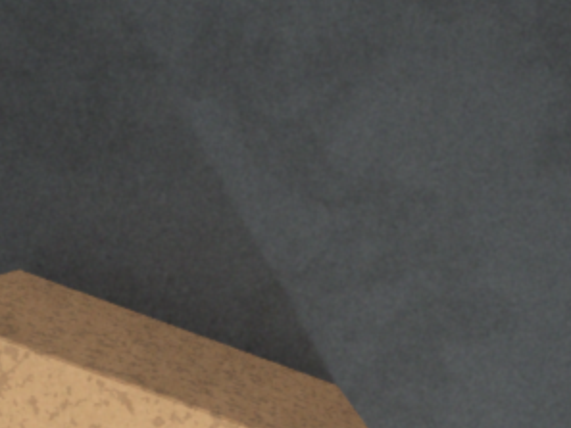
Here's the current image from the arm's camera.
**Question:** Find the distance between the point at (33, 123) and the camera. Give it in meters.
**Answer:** 0.224 m, roughly.

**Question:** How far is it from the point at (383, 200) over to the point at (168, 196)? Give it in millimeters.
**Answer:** Somewhere around 90 mm.

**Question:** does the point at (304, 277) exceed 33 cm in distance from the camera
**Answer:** no

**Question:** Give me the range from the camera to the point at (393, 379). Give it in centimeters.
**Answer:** 24.2 cm or so.

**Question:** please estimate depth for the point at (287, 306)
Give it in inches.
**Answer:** 9.3 in or so.

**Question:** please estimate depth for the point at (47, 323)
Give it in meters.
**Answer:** Around 0.163 m.

